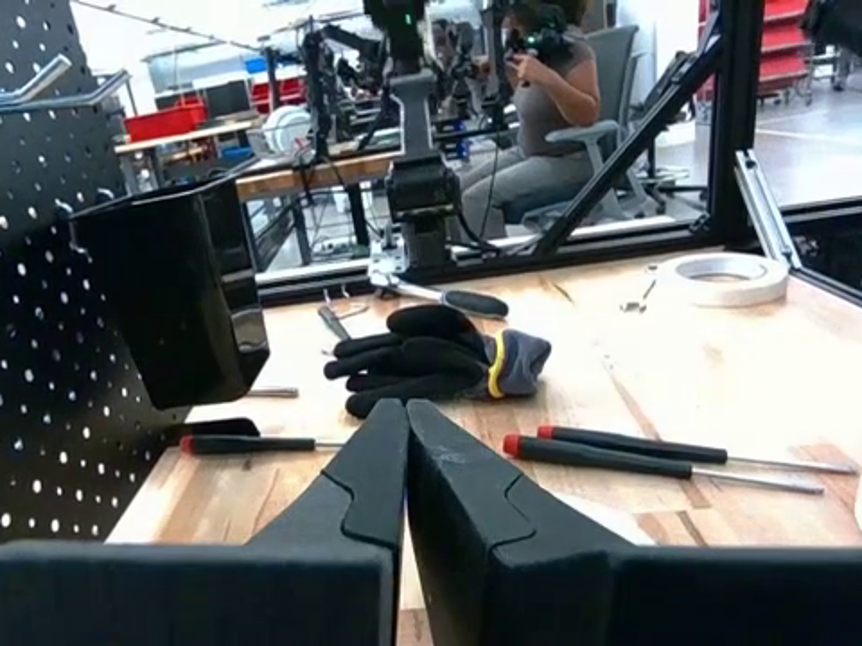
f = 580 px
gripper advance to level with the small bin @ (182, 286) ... 24 cm.
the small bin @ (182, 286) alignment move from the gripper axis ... Left by 11 cm, then down by 4 cm.
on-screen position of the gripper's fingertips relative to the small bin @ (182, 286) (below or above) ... Below.
